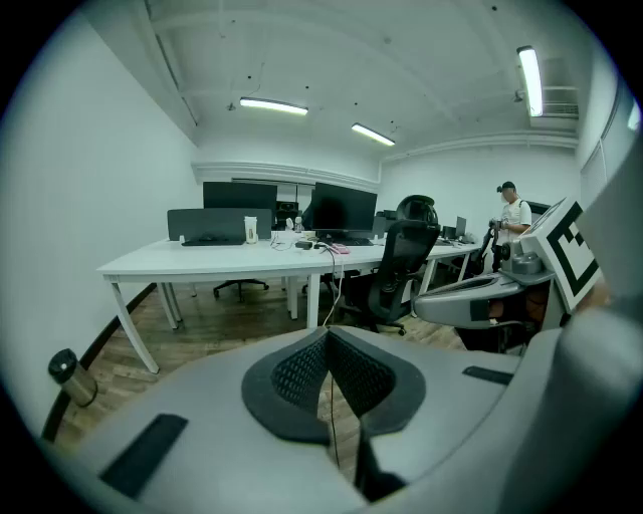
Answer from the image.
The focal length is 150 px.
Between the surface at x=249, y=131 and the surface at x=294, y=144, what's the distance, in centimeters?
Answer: about 115 centimeters
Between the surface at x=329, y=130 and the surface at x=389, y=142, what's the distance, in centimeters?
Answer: about 166 centimeters
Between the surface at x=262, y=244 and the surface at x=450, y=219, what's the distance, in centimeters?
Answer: about 378 centimeters
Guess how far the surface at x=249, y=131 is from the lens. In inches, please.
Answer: about 109 inches
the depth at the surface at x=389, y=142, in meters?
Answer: about 2.98 meters
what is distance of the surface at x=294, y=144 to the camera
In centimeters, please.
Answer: about 331 centimeters
